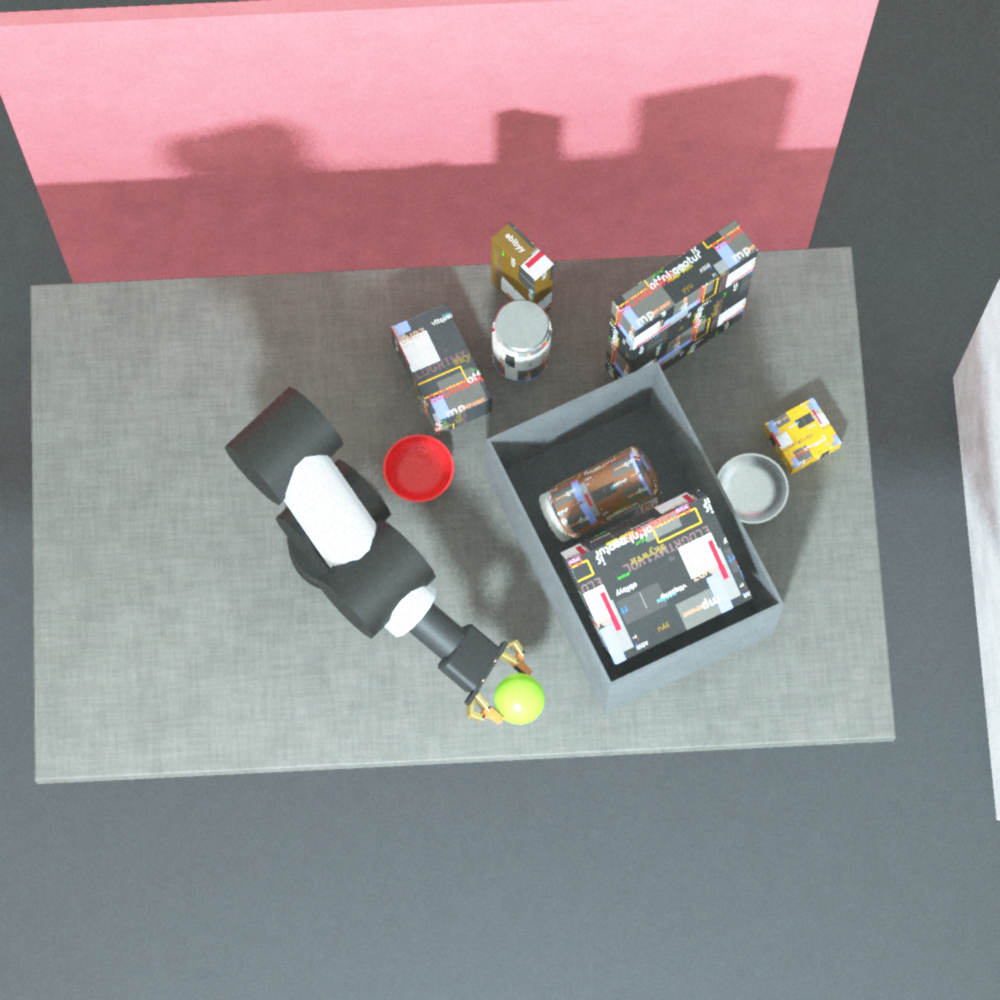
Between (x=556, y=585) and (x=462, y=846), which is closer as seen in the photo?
(x=556, y=585)

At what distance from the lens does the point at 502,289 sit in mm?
4261

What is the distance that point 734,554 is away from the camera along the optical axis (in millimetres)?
4123

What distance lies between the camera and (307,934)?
15.380 ft

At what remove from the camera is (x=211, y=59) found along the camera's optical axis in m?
4.071

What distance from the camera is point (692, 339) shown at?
4.195m

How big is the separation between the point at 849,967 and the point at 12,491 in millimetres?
1557

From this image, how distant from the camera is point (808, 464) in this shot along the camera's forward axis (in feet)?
13.795

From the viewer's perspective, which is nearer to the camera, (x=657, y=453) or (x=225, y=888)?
(x=657, y=453)

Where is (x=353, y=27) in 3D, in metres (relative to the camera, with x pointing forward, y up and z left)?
(3.997, 0.634, 0.197)

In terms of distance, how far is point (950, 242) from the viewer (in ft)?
16.454

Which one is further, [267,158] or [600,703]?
[267,158]

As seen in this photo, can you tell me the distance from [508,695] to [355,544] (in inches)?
11.49

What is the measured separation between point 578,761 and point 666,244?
2.788 feet

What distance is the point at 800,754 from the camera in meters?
4.770

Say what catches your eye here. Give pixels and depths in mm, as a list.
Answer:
- jar [521,340]: 4119 mm
- bowl [418,468]: 4201 mm

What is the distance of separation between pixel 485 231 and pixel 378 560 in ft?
3.346

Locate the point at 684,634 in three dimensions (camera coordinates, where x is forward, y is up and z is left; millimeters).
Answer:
(4136, -187, -256)
